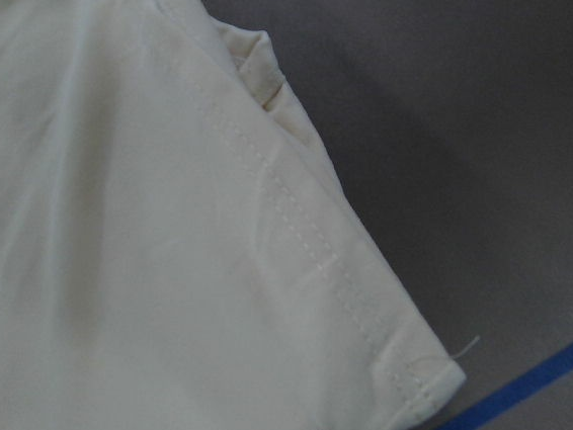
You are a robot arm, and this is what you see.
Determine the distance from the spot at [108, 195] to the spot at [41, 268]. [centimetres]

4.8 centimetres

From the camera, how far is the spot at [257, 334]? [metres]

0.187 metres

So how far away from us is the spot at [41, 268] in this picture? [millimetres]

223 millimetres

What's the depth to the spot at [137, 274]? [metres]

0.214 metres

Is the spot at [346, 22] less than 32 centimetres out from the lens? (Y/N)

Y

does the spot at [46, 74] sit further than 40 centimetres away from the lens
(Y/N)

N

